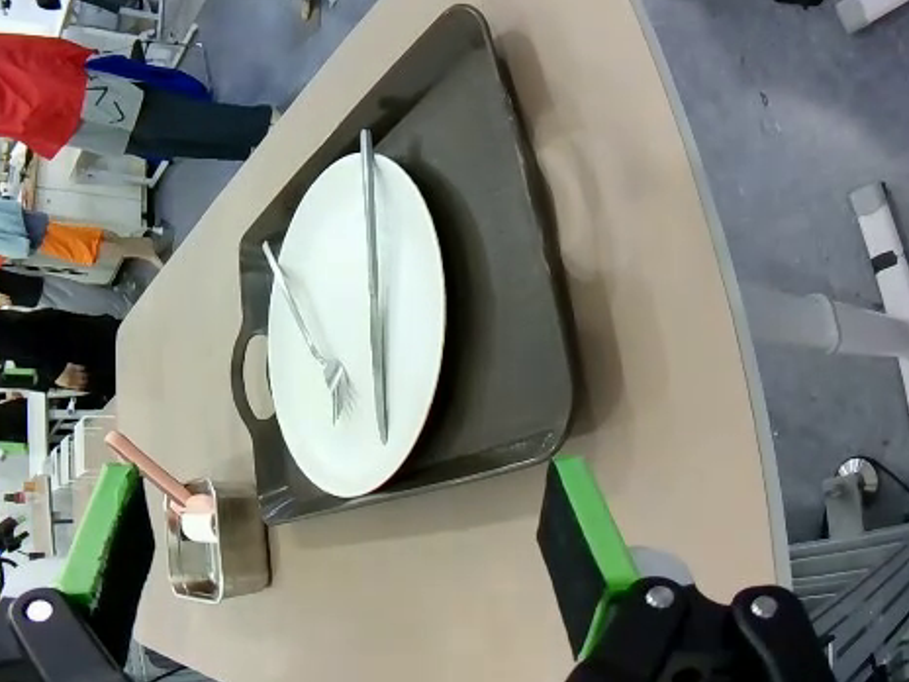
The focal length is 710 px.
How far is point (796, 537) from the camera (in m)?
0.918
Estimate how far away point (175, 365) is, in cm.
96.9
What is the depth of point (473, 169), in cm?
44.4
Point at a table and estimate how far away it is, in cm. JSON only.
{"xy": [653, 161], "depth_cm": 33.3}
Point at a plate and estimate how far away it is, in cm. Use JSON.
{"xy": [359, 330], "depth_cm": 52.6}
